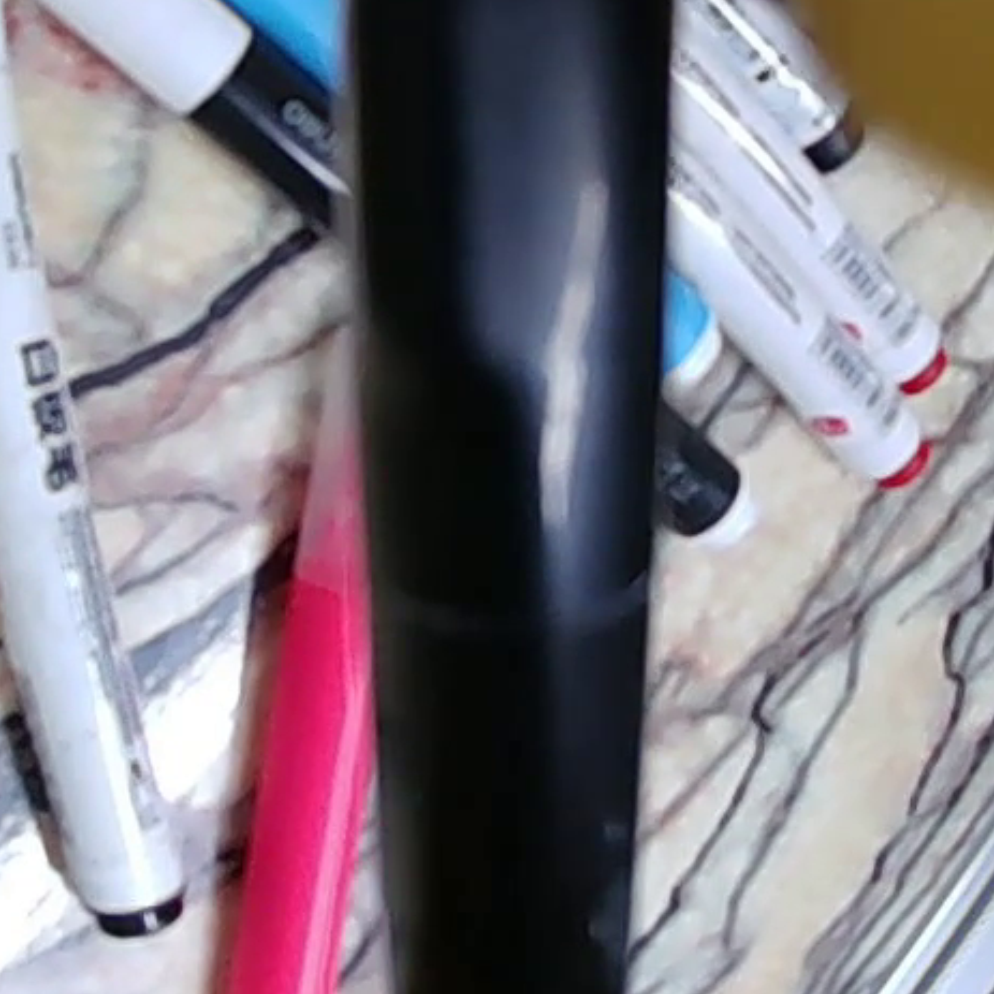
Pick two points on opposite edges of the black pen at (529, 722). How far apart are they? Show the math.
Real span: about 1.3 cm
Edges: (376, 722), (642, 722)
Apparent span = 642 - 376 = 266 px
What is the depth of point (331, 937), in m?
0.19
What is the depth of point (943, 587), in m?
0.28
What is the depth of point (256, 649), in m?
0.20
